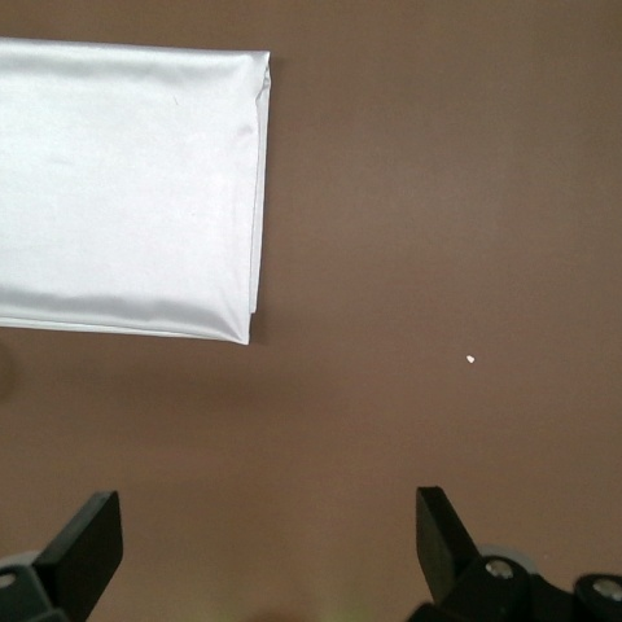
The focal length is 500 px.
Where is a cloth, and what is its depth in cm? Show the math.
Location: (74, 188)
Edge pixels: (62, 329), (79, 45)
Size in pixels = √((79 − 62)² + (329 − 45)²) = 285 px
Real size ≈ 34.6 cm
Depth = focal length × real size ÷ size in pixels = 500 × 34.6 ÷ 285 = 60.7 cm
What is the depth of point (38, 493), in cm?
68.1
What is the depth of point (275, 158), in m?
0.61
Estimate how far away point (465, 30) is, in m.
0.59
